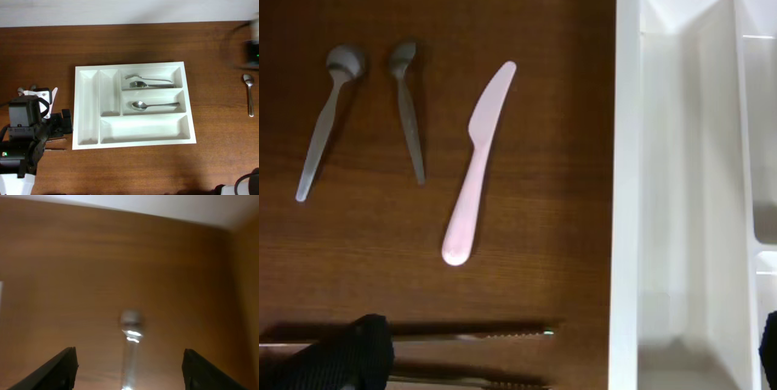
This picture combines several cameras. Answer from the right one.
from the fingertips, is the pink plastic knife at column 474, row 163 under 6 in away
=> Nope
